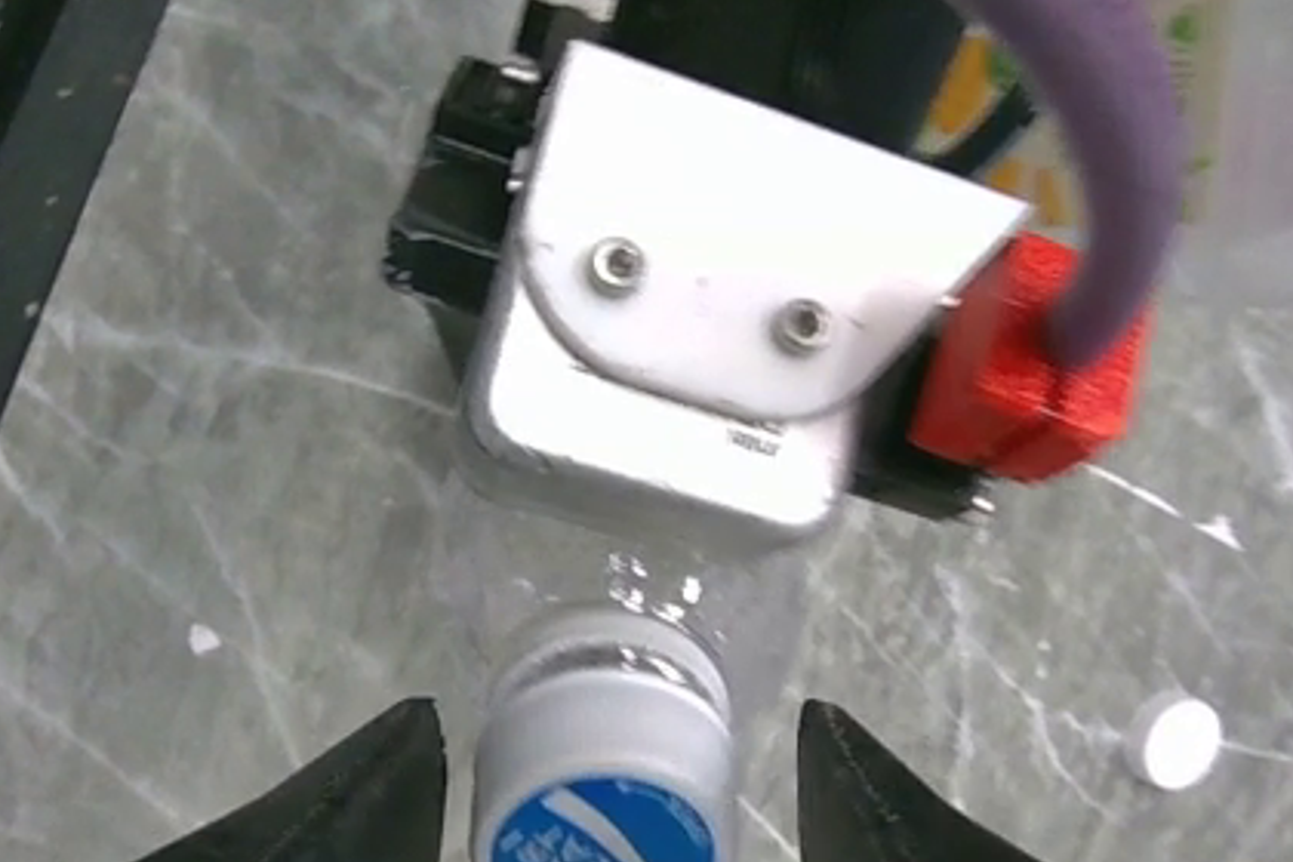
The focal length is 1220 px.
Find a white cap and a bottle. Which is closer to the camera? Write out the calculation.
White cap: at (1177, 728), depth: about 48.9 cm
Bottle: at (629, 651), depth: about 13.4 cm
Depths: 13.4 < 48.9
Closer to the camera: bottle
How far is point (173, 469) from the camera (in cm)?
35.1
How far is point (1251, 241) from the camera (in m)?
0.252
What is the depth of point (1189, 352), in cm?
45.9
